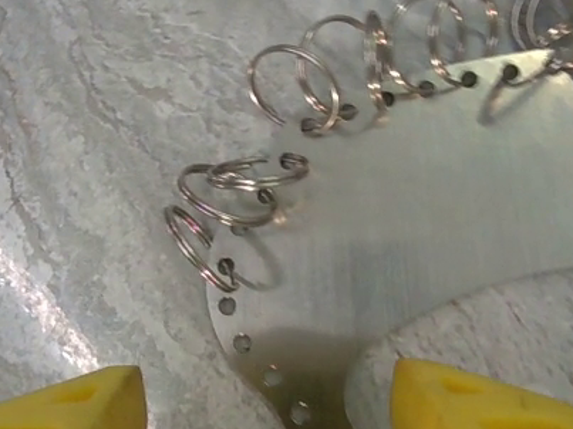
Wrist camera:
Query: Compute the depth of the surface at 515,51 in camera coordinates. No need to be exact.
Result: I'd estimate 13 centimetres.
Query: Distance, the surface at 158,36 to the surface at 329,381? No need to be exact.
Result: I get 9 centimetres.
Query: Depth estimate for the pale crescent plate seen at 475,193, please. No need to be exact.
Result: Maybe 13 centimetres.
